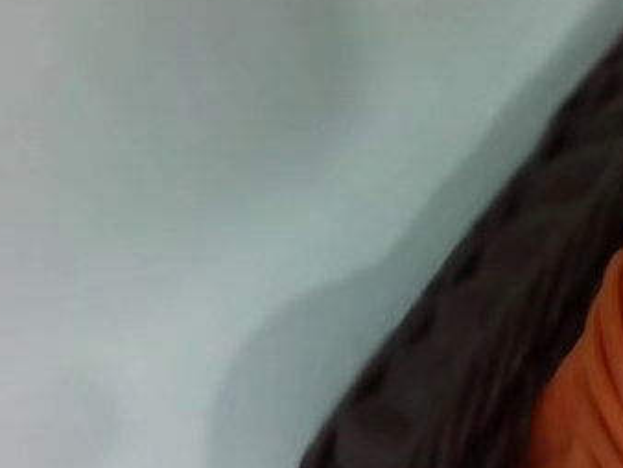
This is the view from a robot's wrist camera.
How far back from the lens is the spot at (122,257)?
Roughly 26.4 centimetres.
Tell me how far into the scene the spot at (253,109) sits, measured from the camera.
About 27.4 centimetres from the camera.
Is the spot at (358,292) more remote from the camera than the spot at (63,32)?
yes
